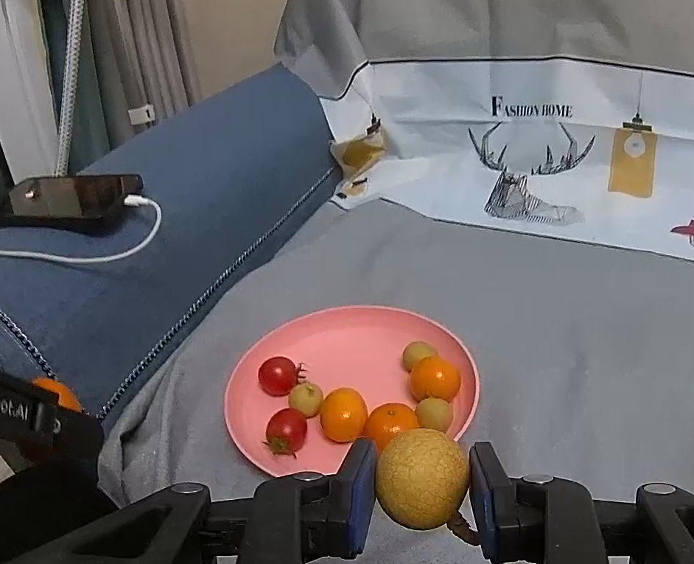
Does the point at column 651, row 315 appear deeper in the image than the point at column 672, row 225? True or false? false
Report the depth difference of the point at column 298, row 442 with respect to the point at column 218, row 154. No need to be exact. -19 centimeters
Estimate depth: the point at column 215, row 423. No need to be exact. 42 centimeters
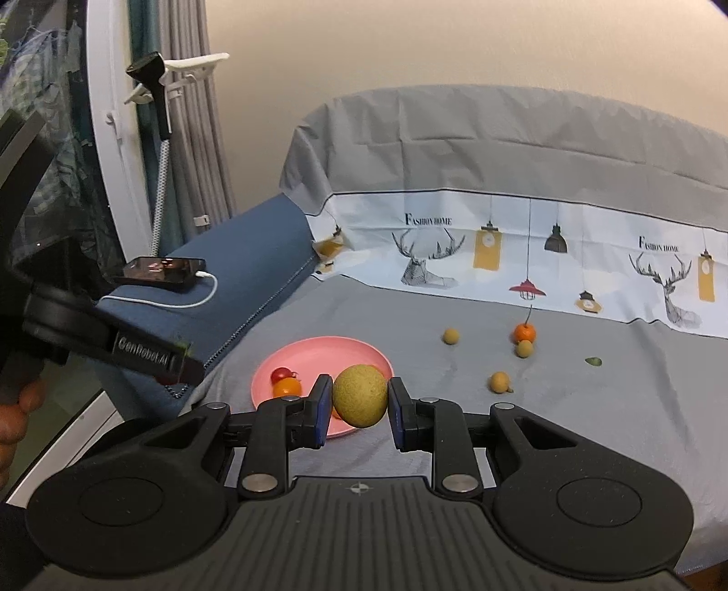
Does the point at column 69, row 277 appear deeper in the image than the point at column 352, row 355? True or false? true
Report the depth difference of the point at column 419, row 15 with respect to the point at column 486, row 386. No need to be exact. 21 centimeters
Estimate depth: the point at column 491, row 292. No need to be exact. 66 centimeters
